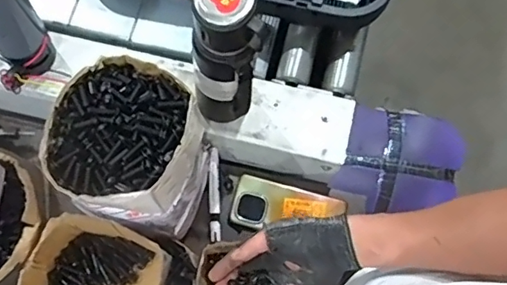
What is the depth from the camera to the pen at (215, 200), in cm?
75.7
